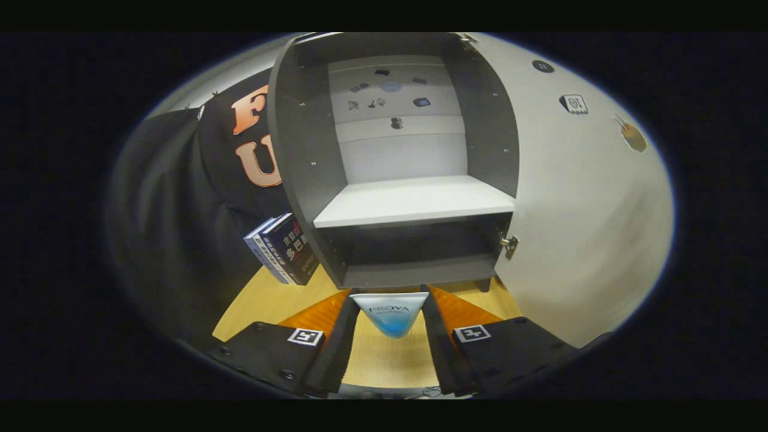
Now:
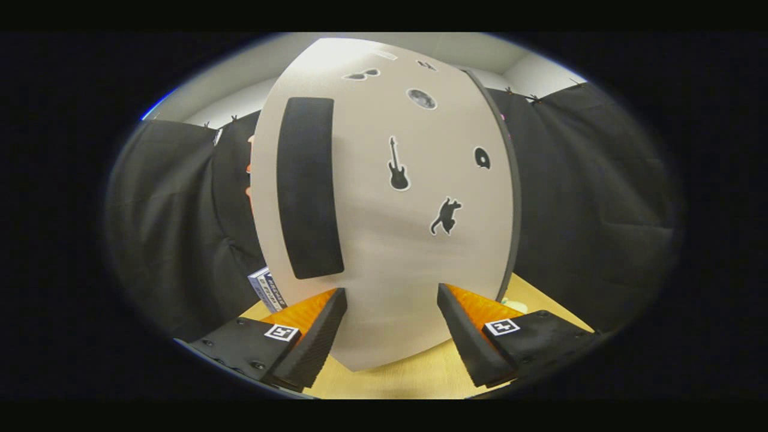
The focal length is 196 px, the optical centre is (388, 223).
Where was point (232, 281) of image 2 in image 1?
[235, 247]
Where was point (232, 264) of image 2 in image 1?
[233, 229]
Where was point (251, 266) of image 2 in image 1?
[251, 226]
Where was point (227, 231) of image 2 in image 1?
[223, 196]
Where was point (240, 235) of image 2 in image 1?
[237, 197]
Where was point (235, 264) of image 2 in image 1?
[236, 228]
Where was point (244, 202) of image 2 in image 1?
[236, 163]
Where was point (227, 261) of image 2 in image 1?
[229, 226]
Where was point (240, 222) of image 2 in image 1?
[235, 183]
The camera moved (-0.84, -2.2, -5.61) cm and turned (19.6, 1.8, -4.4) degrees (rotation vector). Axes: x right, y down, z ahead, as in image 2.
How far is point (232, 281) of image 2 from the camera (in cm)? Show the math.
In image 1: (235, 247)
Lens distortion: too large to triangulate
Estimated depth: about 82.9 cm
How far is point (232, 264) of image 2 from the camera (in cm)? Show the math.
In image 1: (233, 229)
Lens distortion: too large to triangulate
Estimated depth: about 85.4 cm
